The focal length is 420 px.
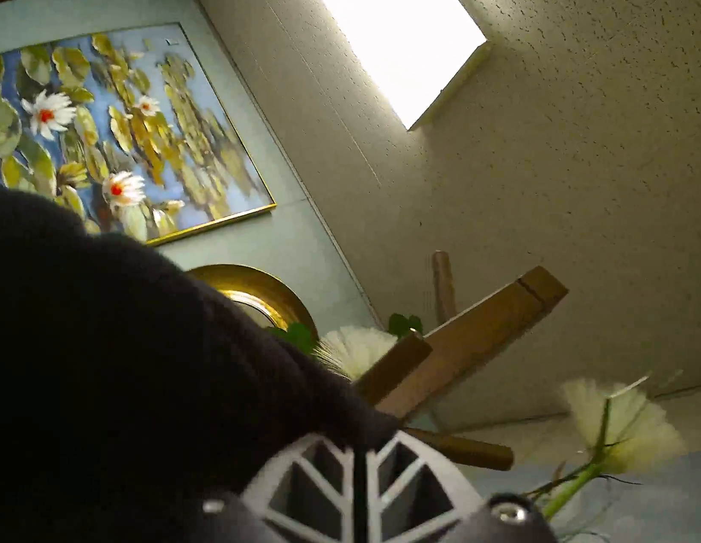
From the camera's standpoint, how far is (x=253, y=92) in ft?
7.289

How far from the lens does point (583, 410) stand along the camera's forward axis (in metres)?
0.403

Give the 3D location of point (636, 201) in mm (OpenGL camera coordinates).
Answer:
(731, 190, -1000)

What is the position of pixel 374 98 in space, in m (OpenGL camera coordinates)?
(0.088, 0.658, -1.589)

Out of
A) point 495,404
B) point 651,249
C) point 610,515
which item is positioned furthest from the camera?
point 495,404

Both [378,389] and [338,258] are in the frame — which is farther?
[338,258]

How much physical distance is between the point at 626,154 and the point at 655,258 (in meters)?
0.279

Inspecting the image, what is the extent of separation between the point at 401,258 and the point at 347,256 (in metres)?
0.375

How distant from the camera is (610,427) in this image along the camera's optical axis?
338 millimetres

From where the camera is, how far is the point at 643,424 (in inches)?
14.31

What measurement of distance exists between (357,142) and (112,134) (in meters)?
1.084

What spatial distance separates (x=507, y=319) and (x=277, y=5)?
6.313ft

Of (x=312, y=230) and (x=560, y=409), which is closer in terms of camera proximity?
(x=560, y=409)

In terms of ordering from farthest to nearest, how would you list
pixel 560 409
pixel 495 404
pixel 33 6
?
1. pixel 33 6
2. pixel 495 404
3. pixel 560 409

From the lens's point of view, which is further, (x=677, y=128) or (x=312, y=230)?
(x=312, y=230)

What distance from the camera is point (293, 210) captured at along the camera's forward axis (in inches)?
81.63

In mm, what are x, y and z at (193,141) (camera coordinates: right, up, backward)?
(-735, 616, -1949)

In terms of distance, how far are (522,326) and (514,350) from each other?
3.301 feet

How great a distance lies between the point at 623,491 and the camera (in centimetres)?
69.2

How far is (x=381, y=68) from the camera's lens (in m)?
1.481

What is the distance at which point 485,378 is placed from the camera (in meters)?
1.587

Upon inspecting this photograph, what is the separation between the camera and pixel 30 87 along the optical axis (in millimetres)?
1708

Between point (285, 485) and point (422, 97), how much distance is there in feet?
4.811
